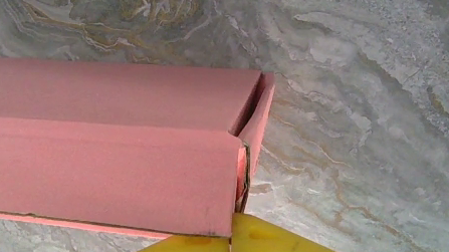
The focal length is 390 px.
What's the z-distance of the box at [73, 148] from the camera? Measure in cm. Just the number.

10

What lateral offset do the fingertips have to make up to be aligned with the box at [73, 148]? Measure in cm. Just the number. Count right as positive.

-4

Up or down in the image to point at the box at [73, 148]?

up

